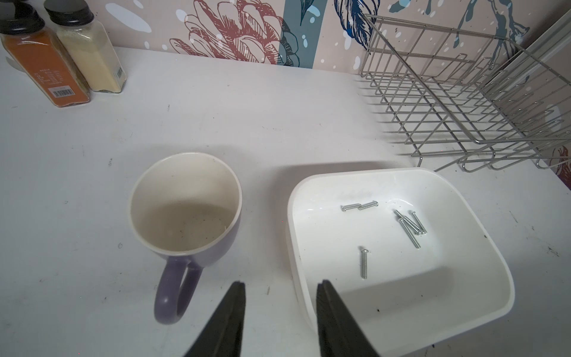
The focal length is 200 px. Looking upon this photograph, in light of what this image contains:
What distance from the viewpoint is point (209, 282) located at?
21.7cm

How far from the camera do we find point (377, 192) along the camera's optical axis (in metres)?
0.295

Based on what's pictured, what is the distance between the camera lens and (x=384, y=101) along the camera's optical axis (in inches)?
18.37

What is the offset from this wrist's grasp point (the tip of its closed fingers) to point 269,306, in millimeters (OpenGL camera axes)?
(-13, -83, -121)

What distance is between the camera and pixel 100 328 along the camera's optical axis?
183 millimetres

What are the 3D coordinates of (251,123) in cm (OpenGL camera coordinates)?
(-5.3, 8.3, -35.0)

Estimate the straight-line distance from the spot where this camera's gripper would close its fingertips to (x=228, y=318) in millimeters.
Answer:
31

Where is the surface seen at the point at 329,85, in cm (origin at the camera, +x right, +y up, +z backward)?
(10.8, 19.0, -45.5)

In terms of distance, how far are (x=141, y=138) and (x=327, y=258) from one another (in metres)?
0.304

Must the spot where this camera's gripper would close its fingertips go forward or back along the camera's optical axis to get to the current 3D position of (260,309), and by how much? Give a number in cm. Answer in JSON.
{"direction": "forward", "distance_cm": 11.8}

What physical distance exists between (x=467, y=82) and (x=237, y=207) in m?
0.771

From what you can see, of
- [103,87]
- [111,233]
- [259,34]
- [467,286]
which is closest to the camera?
[111,233]

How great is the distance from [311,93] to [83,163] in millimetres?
391

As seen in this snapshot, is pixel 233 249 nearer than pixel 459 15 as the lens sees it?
Yes

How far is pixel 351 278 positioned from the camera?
24.7cm

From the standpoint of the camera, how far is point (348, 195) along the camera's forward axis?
0.925 feet

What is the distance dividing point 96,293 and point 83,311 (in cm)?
1.5

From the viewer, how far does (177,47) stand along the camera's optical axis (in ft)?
1.330

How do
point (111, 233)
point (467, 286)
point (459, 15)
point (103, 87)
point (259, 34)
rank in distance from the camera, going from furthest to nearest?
point (459, 15), point (259, 34), point (103, 87), point (467, 286), point (111, 233)

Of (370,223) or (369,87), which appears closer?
(370,223)

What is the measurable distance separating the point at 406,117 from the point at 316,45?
253 mm

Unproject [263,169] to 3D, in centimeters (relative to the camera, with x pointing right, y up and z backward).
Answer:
(-2.8, 0.7, -30.6)

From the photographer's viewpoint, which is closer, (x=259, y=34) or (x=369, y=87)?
(x=259, y=34)

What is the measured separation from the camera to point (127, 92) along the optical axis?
331 millimetres

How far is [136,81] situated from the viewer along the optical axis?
34.7 cm

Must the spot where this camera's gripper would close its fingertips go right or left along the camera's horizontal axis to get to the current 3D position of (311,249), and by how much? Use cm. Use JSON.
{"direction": "right", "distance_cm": 3.7}

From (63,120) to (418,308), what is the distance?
20.76 inches
